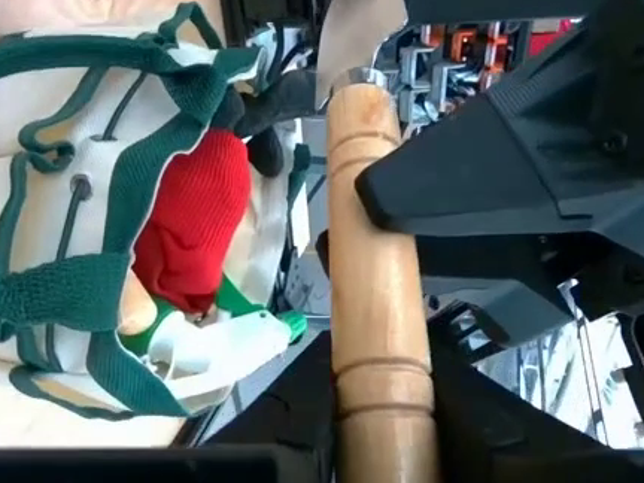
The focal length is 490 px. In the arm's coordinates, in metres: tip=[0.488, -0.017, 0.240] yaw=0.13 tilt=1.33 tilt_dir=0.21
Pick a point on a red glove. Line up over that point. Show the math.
Red glove: at (184, 242)
Where the gripper would land: (19, 311)
Offset right in the image ≈ 0.096 m
Offset up in the image ≈ -0.001 m
Image right, in the arm's axes = (cos(yaw), sin(yaw)) = (cos(0.13), sin(0.13)) = (0.992, 0.130)
Image up, in the arm's axes = (-sin(yaw), cos(yaw)) = (-0.130, 0.992)
Move = offset right × image right + offset up × image up = 0.096 × (0.992, 0.130) + (-0.001) × (-0.130, 0.992) = (0.095, 0.011) m
New position = tip + move = (0.488, -0.017) + (0.095, 0.011) = (0.583, -0.006) m
Length of the move = √(0.095² + 0.011²) = 0.096 m
Already lined up (within 0.02 m)? 0.096 ≥ 0.02, so no
